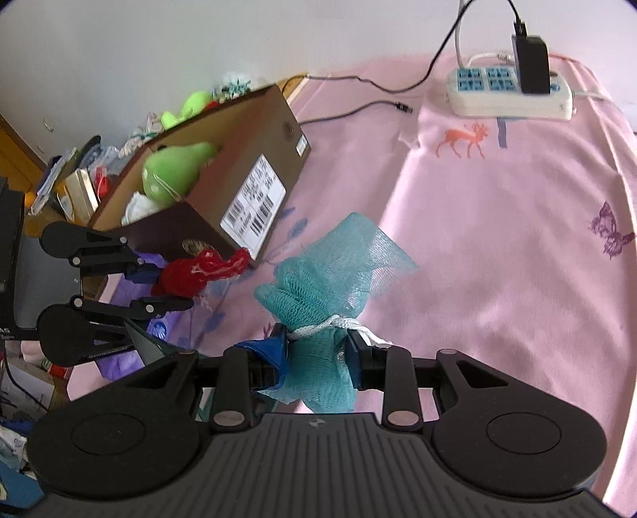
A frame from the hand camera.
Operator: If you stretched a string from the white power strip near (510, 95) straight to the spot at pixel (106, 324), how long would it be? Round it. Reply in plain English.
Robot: A straight line from the white power strip near (510, 95) to the spot at pixel (106, 324) would be 46 cm long.
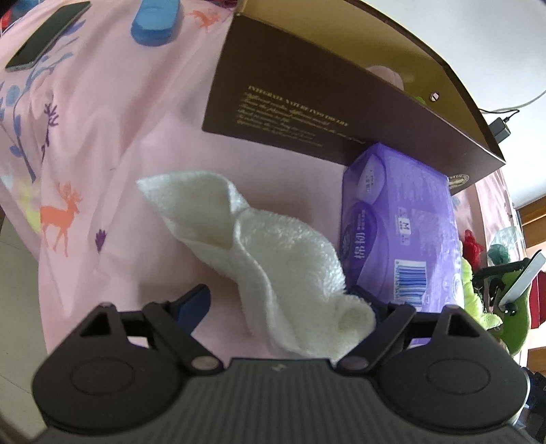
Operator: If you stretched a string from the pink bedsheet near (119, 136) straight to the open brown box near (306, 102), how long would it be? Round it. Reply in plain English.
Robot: A straight line from the pink bedsheet near (119, 136) to the open brown box near (306, 102) would be 17 cm long.
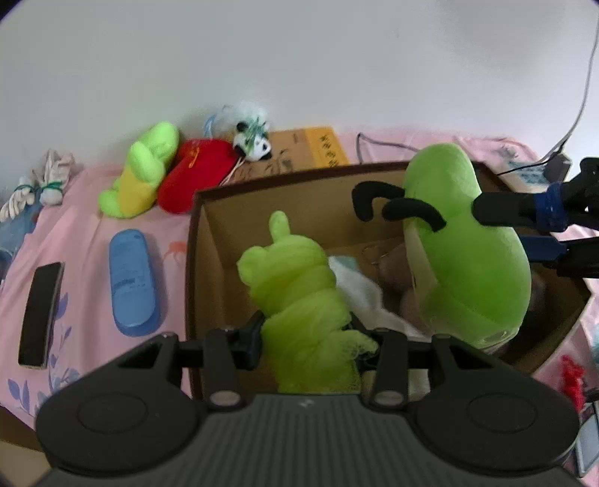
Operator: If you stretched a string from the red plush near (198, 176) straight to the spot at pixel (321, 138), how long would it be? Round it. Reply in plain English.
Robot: A straight line from the red plush near (198, 176) to the spot at pixel (321, 138) would be 24 cm long.
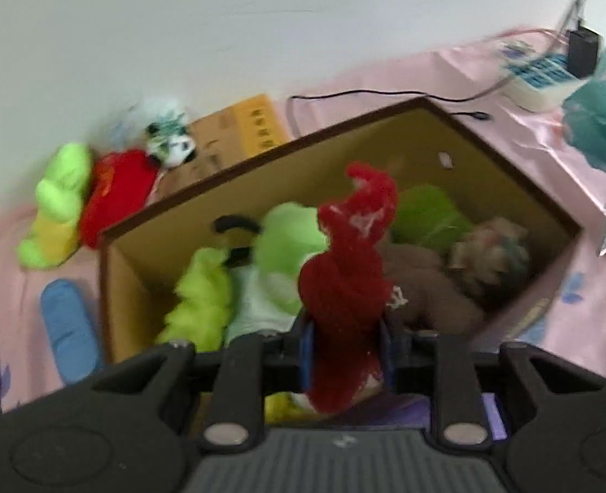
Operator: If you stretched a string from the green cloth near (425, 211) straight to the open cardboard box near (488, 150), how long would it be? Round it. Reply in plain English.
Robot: A straight line from the green cloth near (425, 211) to the open cardboard box near (488, 150) would be 9 cm long.
